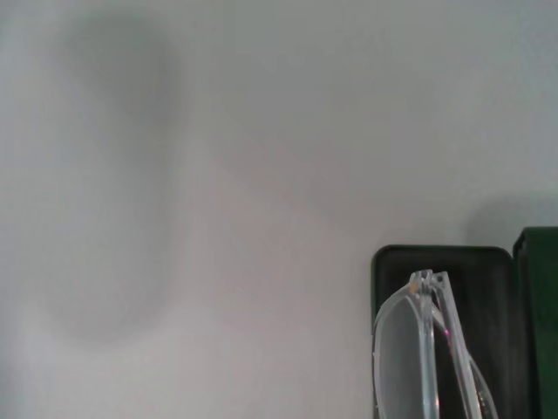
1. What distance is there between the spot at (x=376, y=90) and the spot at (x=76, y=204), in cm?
About 17.8 cm
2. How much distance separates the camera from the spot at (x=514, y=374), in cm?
About 24.7 cm
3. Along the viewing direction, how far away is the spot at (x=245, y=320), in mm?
About 274 mm
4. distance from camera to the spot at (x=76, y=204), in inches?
About 11.3 in
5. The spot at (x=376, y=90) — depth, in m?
About 0.301 m
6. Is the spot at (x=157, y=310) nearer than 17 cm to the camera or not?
No
